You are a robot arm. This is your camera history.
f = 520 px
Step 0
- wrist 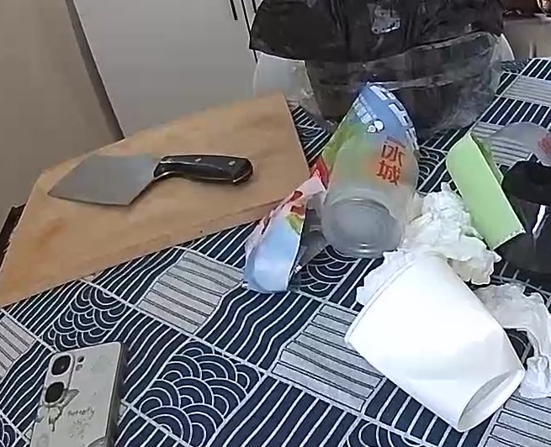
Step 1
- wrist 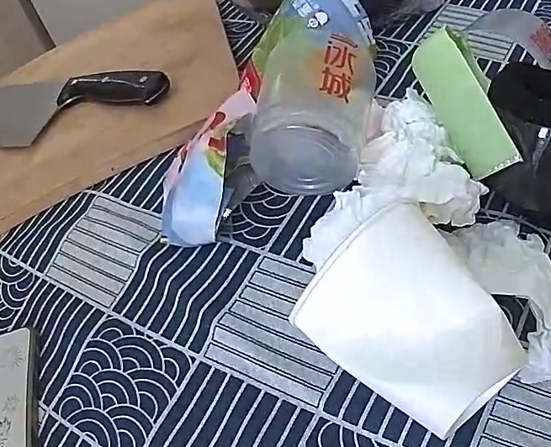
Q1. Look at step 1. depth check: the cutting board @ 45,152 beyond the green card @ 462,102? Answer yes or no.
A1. Yes.

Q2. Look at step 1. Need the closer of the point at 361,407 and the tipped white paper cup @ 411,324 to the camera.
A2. The tipped white paper cup @ 411,324.

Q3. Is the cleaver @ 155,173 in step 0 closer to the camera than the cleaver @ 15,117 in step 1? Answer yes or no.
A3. No.

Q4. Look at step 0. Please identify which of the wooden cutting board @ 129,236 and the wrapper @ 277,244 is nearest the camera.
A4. The wrapper.

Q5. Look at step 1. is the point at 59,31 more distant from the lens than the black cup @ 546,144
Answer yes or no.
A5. Yes.

